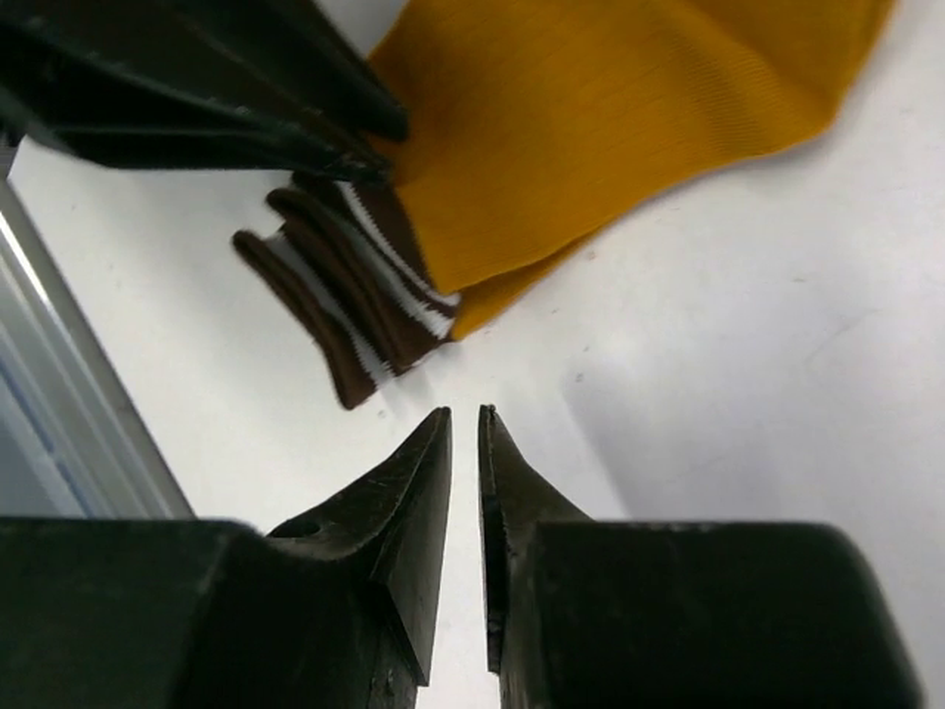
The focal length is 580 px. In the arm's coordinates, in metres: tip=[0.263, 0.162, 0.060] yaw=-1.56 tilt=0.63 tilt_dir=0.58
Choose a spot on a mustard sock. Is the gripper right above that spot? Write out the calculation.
Mustard sock: pixel (558, 111)
Where the gripper would land: (527, 356)
Offset right in the picture ≈ 0.010 m
Offset up in the picture ≈ 0.076 m
Picture right, in the arm's axes = (cos(yaw), sin(yaw)) = (cos(-1.56), sin(-1.56)) = (0.011, -1.000)
Picture up, in the arm's axes = (-sin(yaw), cos(yaw)) = (1.000, 0.011)
Move = offset right × picture right + offset up × picture up = 0.010 × (0.011, -1.000) + 0.076 × (1.000, 0.011) = (0.076, -0.009) m
Goal = tip + move = (0.263, 0.162) + (0.076, -0.009) = (0.339, 0.153) m
Length of the move = √(0.076² + (-0.009)²) = 0.077 m
Lined up (within 0.02 m)? 0.077 ≥ 0.02, so no
